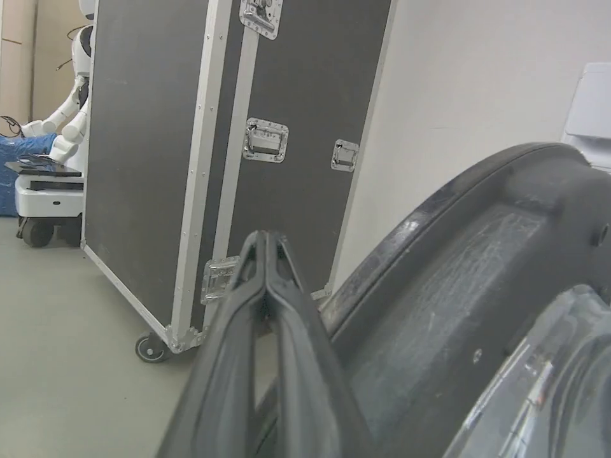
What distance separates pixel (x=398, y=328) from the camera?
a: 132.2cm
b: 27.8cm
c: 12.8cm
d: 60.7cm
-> c: 12.8cm
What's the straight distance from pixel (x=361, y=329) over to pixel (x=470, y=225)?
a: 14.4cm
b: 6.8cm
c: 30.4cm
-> b: 6.8cm
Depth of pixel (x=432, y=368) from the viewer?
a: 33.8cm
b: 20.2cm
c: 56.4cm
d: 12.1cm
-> d: 12.1cm
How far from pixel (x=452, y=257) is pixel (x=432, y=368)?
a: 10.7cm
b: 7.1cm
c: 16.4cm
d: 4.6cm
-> d: 4.6cm
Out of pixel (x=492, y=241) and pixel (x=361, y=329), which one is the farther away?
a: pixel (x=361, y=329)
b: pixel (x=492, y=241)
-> b: pixel (x=492, y=241)
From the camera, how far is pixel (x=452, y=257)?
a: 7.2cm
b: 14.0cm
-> b: 14.0cm
